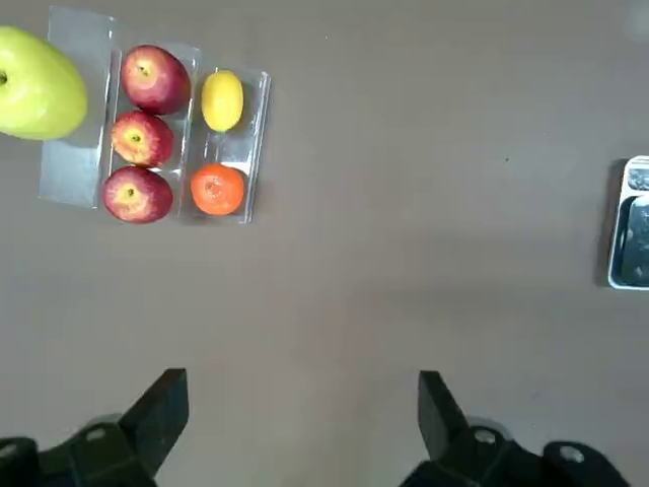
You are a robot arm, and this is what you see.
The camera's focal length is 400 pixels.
How far apart are point (481, 293) and the fruit tray @ (231, 149) in real space, point to point? I need it in inches. Write 'null' for anything that's not in the picture.
Answer: 18.3 inches
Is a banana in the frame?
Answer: no
